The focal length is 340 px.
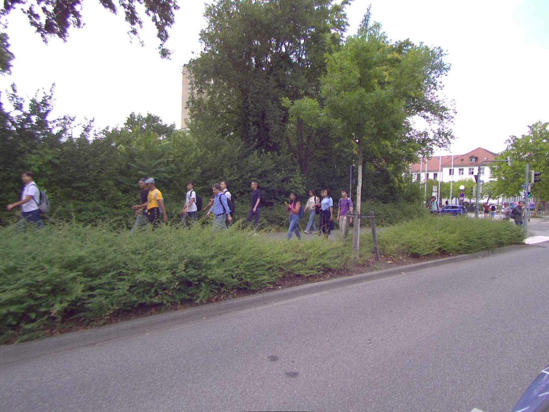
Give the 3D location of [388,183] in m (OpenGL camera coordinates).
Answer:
(6.60, 1.28, -19.64)

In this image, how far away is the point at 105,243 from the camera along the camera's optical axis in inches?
162

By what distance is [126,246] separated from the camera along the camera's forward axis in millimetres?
4478

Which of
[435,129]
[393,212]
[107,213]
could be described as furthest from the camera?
[435,129]

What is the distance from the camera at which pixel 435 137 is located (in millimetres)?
31424

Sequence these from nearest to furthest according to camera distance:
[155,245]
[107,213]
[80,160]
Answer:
[155,245], [107,213], [80,160]

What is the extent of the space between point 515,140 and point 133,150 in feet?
165

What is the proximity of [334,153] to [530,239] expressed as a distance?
974 cm

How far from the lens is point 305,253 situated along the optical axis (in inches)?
261

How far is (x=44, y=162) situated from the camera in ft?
31.8

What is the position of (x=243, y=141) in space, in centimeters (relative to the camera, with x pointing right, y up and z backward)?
(-130, 255, -1406)

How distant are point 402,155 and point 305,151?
5.72m

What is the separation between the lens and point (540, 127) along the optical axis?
4228cm

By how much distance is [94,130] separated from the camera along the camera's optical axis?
33.4ft

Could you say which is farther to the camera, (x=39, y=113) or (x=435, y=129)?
(x=435, y=129)

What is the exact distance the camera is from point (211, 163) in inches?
509

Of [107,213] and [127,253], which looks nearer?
[127,253]

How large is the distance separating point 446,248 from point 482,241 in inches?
79.1

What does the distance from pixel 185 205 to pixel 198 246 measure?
613cm

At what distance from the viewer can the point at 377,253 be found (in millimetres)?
7908

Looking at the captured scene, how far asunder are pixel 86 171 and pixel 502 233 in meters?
13.4

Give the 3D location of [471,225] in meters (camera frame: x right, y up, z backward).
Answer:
(5.99, -0.56, -10.26)

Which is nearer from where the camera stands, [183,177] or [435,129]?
[183,177]
